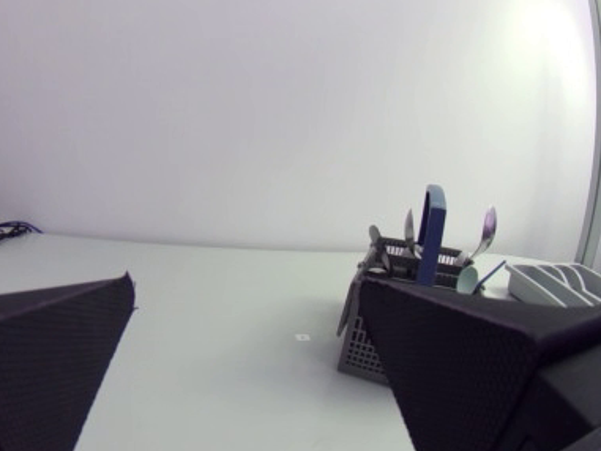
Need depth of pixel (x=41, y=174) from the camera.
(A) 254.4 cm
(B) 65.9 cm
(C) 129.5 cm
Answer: (B) 65.9 cm
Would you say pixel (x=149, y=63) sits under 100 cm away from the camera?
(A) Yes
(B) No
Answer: (A) Yes
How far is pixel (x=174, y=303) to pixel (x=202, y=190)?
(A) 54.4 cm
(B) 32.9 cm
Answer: (B) 32.9 cm
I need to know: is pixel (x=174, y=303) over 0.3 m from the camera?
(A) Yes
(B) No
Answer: (A) Yes
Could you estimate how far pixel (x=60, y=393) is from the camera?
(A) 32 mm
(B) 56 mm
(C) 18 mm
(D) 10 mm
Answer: (B) 56 mm
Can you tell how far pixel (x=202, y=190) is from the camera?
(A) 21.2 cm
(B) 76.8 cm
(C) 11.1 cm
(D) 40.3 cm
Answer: (B) 76.8 cm
